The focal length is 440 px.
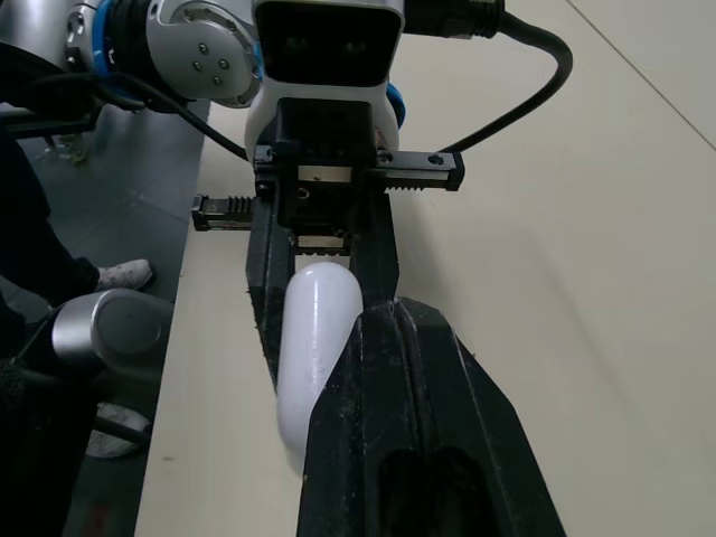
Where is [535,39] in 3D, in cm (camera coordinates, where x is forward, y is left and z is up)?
(14.3, -5.9, 7.7)

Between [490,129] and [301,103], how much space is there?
9.4 cm

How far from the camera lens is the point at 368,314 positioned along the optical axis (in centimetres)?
8.1

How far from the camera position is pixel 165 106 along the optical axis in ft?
0.82

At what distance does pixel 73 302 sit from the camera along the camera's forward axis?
1.185 feet

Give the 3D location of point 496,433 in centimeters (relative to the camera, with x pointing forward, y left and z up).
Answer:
(6.1, -1.9, -2.3)

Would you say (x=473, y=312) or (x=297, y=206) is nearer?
(x=297, y=206)

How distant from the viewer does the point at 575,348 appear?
23.5 centimetres

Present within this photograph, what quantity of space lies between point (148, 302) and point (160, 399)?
156mm

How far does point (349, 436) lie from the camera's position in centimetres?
6.1

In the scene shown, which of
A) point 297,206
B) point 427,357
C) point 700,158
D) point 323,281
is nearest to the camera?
point 427,357

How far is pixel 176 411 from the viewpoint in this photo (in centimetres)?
22.7

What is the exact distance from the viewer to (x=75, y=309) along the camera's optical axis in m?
0.35

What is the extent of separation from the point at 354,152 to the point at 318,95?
0.02 metres

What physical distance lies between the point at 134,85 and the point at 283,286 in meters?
0.19

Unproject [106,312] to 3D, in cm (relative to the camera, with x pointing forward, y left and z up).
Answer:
(34.4, 20.0, -3.4)

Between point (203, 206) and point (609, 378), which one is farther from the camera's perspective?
point (609, 378)

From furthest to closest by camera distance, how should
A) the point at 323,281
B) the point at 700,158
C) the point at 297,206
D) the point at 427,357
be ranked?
the point at 700,158
the point at 297,206
the point at 323,281
the point at 427,357

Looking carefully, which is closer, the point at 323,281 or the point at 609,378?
the point at 323,281

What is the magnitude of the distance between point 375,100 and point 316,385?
0.10 metres

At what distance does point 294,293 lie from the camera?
107mm

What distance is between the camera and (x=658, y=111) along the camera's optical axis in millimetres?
361

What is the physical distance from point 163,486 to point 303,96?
0.19 m
